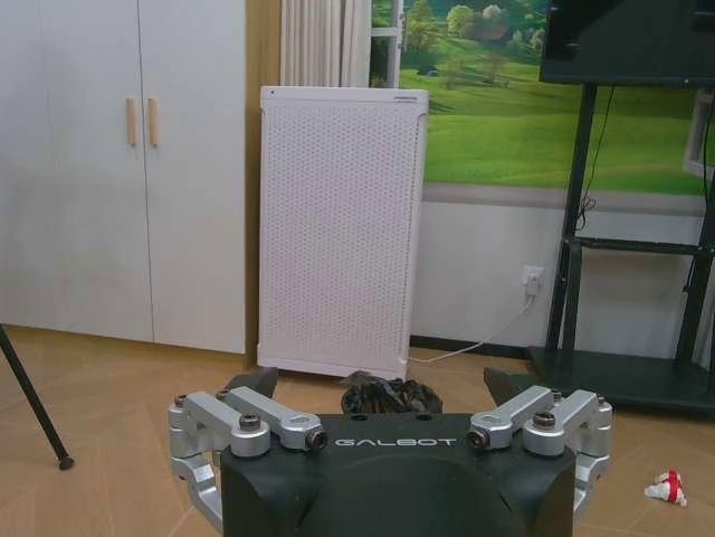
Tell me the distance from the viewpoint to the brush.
I can't see the brush here.
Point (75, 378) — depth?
Point (75, 378) sits about 1.57 metres away.
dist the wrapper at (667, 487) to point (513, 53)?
Around 1.58 metres.
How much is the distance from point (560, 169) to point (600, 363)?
About 0.81 metres, straight-line.
